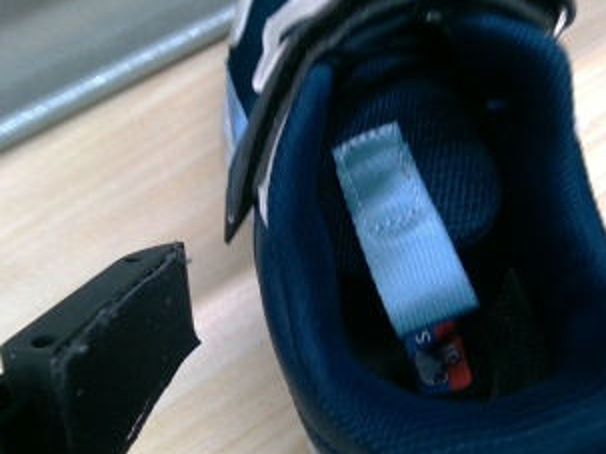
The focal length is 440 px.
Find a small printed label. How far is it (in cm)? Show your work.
Pixel: (435, 345)
Endpoints: (415, 367), (464, 352)
Apparent size = sqrt((464 - 415)^2 + (367 - 352)^2) = 51 px
Physical size ≈ 1.4 cm
Depth = focal length * physical size / apparent size = 440 * 1.4 / 51 = 12.1 cm
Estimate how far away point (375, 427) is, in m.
0.07
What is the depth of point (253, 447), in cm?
14.3
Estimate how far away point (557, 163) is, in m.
0.09
